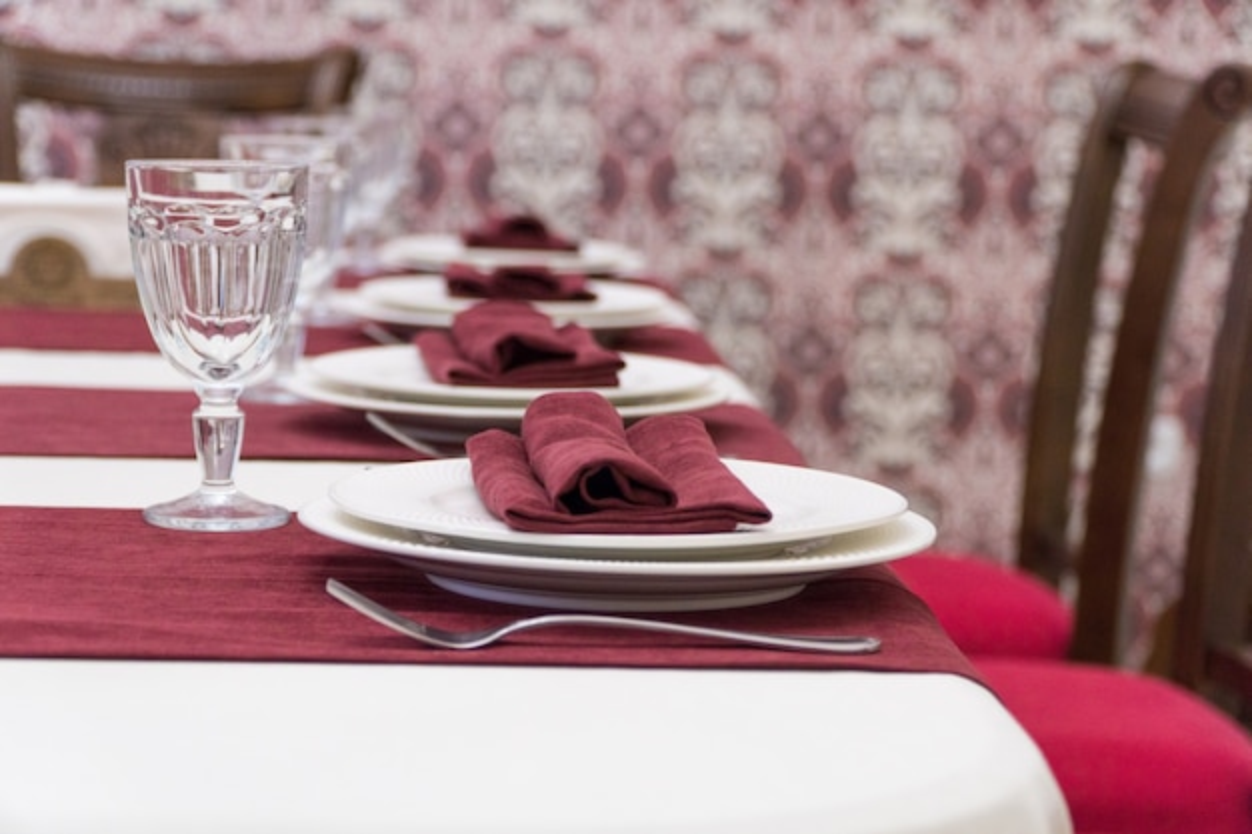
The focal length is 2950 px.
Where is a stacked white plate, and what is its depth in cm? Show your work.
Position in the image: (619, 567)
Edges: (301, 519), (931, 543)
Apparent span = sqrt((931 - 301)^2 + (543 - 519)^2) = 630 px
Actual span: about 25.0 cm
Depth = focal length * actual span / apparent span = 2950 * 25.0 / 630 = 117.1 cm
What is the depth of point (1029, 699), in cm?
199.6
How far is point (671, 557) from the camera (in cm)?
115.9
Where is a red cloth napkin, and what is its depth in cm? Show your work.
Position in the image: (607, 473)
Edges: (471, 457), (767, 509)
Apparent span = sqrt((767 - 471)^2 + (509 - 457)^2) = 301 px
Actual span: about 12.1 cm
Depth = focal length * actual span / apparent span = 2950 * 12.1 / 301 = 118.6 cm
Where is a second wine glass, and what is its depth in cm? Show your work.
Position in the image: (317, 235)
Edges: (297, 401), (305, 135)
Apparent span = sqrt((305 - 297)^2 + (401 - 135)^2) = 266 px
Actual span: about 15.9 cm
Depth = focal length * actual span / apparent span = 2950 * 15.9 / 266 = 176.3 cm
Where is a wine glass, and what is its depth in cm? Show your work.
Position in the image: (219, 305)
Edges: (215, 161), (219, 529)
Apparent span = sqrt((219 - 215)^2 + (529 - 161)^2) = 368 px
Actual span: about 16.2 cm
Depth = focal length * actual span / apparent span = 2950 * 16.2 / 368 = 129.9 cm
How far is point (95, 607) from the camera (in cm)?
114.4
